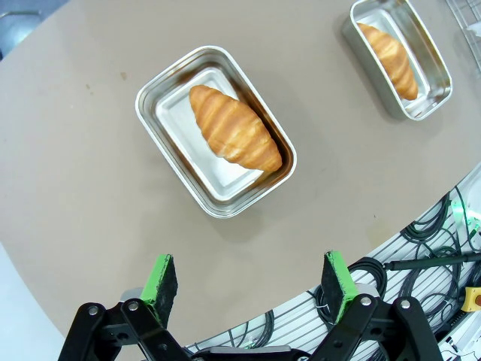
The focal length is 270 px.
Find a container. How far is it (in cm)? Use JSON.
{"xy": [224, 188], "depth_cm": 36.5}
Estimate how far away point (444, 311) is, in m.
0.567
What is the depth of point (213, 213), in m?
0.327
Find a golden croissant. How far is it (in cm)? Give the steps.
Position in the image: (233, 129)
Endpoints: (206, 86), (257, 168)
Apparent span = sqrt((257 - 206)^2 + (168 - 86)^2) = 97 px
True span: about 12.1 cm
Depth = focal length * true span / apparent span = 270 * 12.1 / 97 = 33.7 cm
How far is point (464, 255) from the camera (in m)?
0.530
